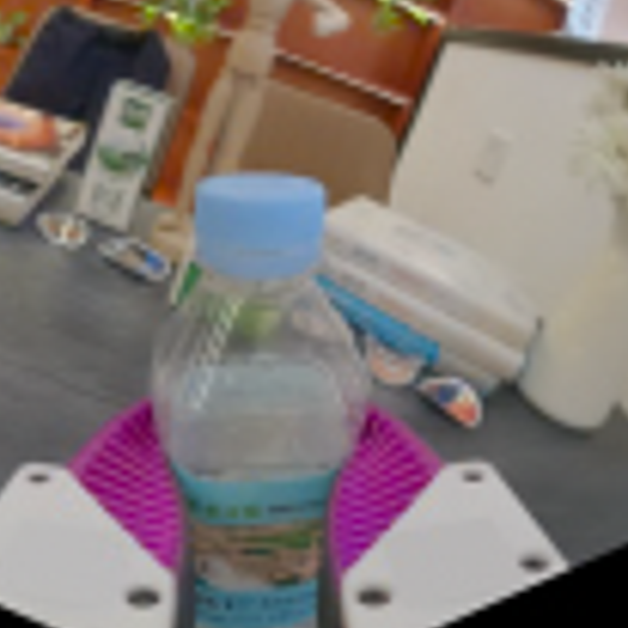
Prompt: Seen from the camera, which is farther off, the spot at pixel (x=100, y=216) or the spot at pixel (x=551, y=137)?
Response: The spot at pixel (x=551, y=137)

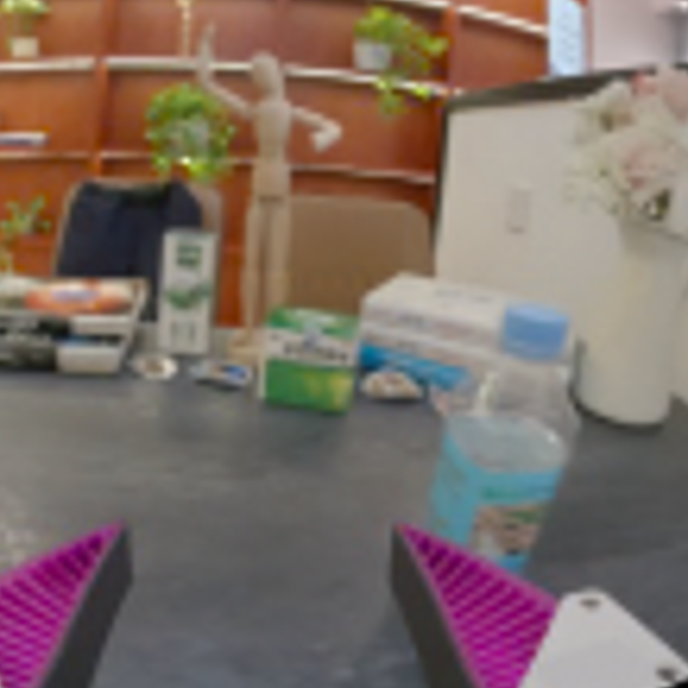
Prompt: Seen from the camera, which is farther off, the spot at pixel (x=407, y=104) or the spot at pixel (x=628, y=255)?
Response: The spot at pixel (x=407, y=104)

